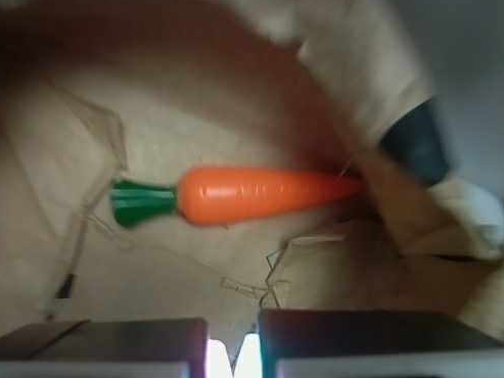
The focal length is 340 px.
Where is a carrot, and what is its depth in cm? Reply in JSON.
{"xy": [211, 195], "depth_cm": 16.3}
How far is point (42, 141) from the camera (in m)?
0.160
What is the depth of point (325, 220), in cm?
19.1
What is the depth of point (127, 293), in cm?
17.5
